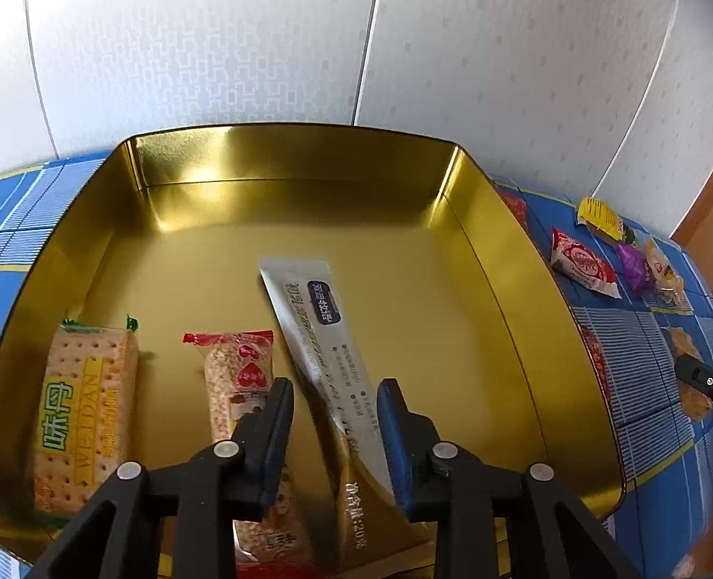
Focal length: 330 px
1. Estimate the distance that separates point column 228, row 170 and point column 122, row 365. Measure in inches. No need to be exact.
Around 7 inches.
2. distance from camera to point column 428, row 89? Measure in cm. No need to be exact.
It's 30 centimeters away.
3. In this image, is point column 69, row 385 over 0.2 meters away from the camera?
no
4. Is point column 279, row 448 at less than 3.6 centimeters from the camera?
no
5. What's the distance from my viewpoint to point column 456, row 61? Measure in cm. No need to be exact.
27 centimeters from the camera.
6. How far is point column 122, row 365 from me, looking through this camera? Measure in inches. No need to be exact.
Estimated at 4 inches.
